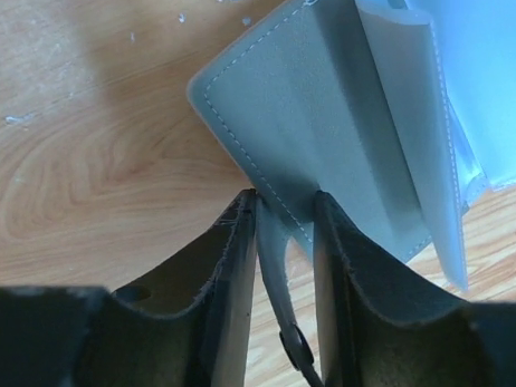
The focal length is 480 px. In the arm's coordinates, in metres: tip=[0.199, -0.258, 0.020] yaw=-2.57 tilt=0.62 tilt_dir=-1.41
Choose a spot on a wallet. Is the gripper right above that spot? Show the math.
Wallet: at (466, 110)
Where the gripper would land: (284, 200)
Offset right in the picture: about 0.059 m
Offset up in the picture: about 0.026 m
Picture right, in the arm's axes = (cos(yaw), sin(yaw)) = (cos(-2.57), sin(-2.57)) = (-0.841, -0.541)
Picture up, in the arm's axes = (-sin(yaw), cos(yaw)) = (0.541, -0.841)
Move = offset right * picture right + offset up * picture up = 0.059 * (-0.841, -0.541) + 0.026 * (0.541, -0.841) = (-0.036, -0.054) m
New position = tip + move = (0.199, -0.258) + (-0.036, -0.054) = (0.163, -0.312) m
Distance to move = sqrt((-0.036)^2 + (-0.054)^2) = 0.065 m
Lined up (within 0.02 m)? 0.065 >= 0.02, so no
